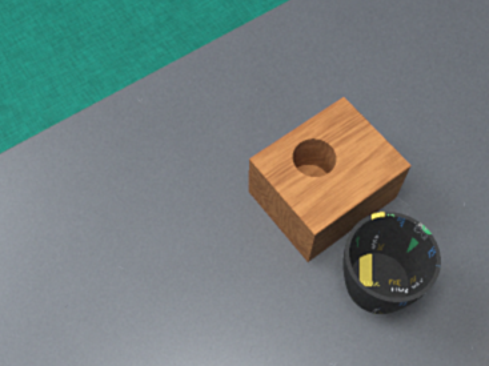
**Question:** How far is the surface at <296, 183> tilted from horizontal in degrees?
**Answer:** 0

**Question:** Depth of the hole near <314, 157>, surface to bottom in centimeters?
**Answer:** 4.1

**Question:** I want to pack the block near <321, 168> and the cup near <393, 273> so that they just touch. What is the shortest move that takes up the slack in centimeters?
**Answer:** 1.2

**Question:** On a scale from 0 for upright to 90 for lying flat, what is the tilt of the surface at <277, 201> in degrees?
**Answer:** 1

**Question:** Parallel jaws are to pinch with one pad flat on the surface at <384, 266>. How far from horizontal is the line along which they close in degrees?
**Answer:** 90

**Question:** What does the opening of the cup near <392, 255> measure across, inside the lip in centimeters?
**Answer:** 6.0

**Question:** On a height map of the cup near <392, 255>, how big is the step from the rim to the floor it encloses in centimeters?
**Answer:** 5.4

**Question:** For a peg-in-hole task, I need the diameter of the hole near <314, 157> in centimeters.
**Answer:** 3.3

